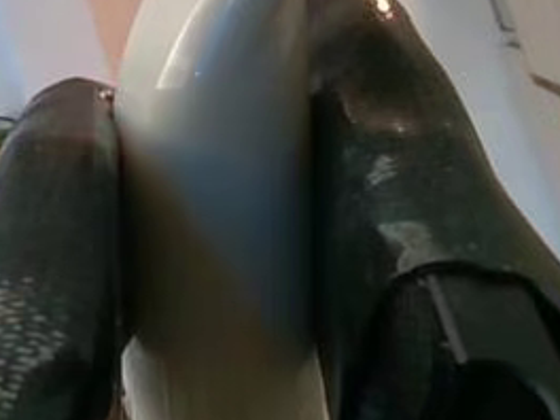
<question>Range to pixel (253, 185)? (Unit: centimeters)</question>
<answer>7.5 centimeters</answer>
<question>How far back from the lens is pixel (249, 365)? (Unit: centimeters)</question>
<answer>8.4 centimeters</answer>
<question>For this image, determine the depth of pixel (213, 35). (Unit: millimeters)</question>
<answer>70 millimeters</answer>
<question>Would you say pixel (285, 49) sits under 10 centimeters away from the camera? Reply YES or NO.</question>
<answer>YES</answer>
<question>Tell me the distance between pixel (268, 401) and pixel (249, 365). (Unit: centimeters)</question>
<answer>0.5 centimeters</answer>
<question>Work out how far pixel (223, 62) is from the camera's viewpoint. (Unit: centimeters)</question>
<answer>7.1 centimeters</answer>
